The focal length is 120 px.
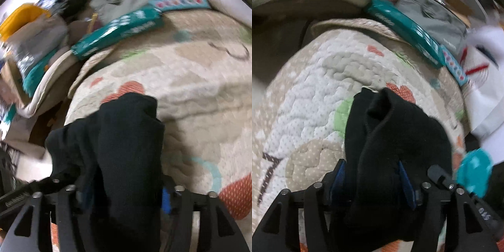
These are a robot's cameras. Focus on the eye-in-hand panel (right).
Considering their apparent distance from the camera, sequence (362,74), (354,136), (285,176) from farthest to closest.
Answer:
(362,74)
(354,136)
(285,176)

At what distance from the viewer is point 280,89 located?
0.11 metres

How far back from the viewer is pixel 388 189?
0.290 feet

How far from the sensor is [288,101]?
0.343ft

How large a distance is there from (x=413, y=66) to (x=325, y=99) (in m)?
0.33

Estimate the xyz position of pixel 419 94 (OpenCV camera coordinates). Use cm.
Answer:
(10.4, -8.1, 28.1)

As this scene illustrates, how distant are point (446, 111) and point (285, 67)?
0.47 meters

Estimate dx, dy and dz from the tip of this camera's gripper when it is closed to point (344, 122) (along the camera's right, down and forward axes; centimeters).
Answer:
(-3.2, -4.4, 0.4)

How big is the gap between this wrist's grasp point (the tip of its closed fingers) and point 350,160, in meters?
0.03

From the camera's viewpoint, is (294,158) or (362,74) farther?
(362,74)

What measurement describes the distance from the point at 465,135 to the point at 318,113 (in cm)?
67.2

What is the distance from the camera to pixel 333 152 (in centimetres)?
11.4

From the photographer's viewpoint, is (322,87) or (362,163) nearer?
(362,163)

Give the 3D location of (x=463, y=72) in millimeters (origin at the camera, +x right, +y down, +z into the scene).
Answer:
(403, -251, 411)

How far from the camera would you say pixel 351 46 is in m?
0.19

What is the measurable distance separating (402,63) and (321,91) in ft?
0.85

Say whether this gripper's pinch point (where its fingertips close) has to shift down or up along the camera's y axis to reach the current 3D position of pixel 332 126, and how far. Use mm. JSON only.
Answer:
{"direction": "up", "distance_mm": 40}

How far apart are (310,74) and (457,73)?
57.4cm

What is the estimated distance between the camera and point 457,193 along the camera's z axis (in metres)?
0.06

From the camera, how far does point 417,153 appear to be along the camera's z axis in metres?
0.12

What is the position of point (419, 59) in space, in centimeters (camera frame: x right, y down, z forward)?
(14.3, -22.6, 34.0)

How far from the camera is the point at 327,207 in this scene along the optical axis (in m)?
0.06

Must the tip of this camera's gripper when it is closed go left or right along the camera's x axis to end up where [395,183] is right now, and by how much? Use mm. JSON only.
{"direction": "right", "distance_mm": 22}

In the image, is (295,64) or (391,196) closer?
(391,196)

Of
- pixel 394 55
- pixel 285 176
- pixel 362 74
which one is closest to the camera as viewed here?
pixel 285 176

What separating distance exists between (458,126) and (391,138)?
49.2cm

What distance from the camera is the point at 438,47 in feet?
1.10
